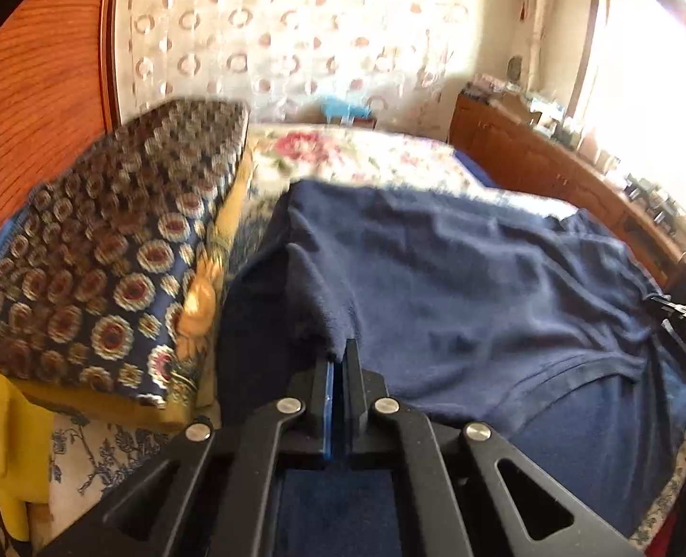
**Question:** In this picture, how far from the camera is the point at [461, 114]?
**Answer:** Roughly 70.9 in

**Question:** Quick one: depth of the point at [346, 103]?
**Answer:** Roughly 66.1 in

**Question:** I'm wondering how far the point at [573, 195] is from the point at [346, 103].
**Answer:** Roughly 57.9 in

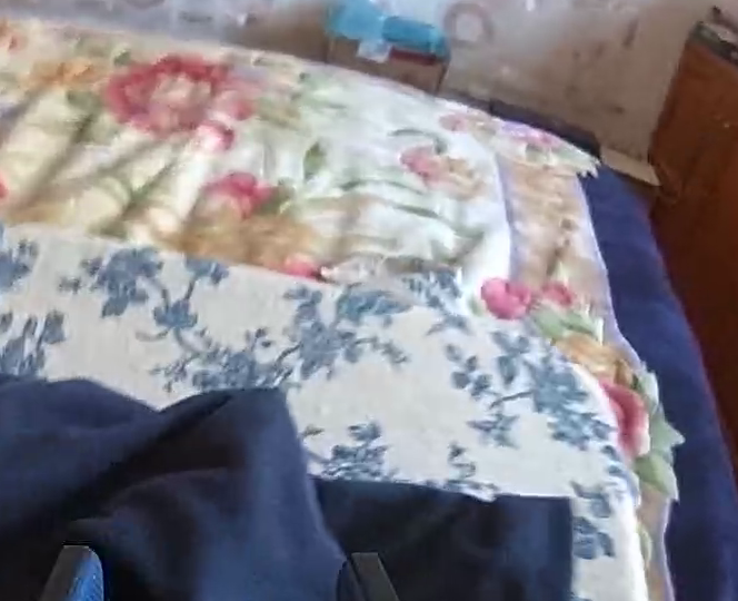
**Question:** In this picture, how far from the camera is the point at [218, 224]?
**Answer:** Roughly 31.2 in

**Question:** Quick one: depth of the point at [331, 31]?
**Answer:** Roughly 67.1 in

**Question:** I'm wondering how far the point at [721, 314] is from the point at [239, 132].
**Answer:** Roughly 46.2 in

